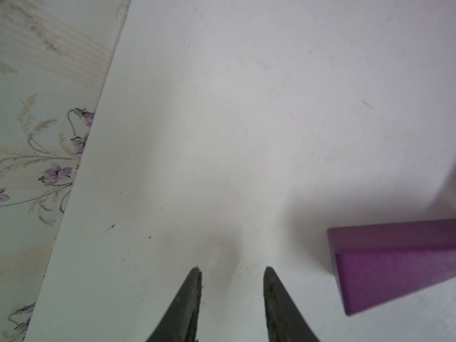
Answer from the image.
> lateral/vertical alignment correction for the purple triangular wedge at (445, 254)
Just 7.4 cm to the right and 3.2 cm up.
